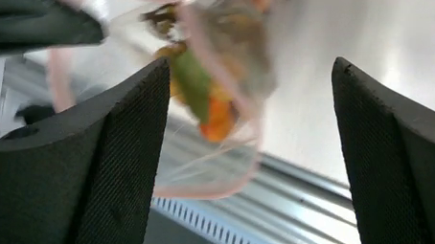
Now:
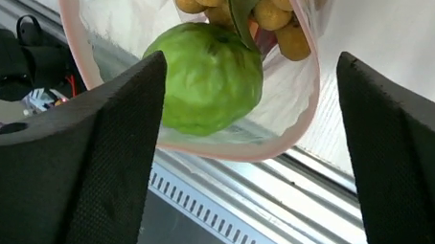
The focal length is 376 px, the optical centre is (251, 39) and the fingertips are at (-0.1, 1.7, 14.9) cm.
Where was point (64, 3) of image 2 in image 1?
[61, 98]
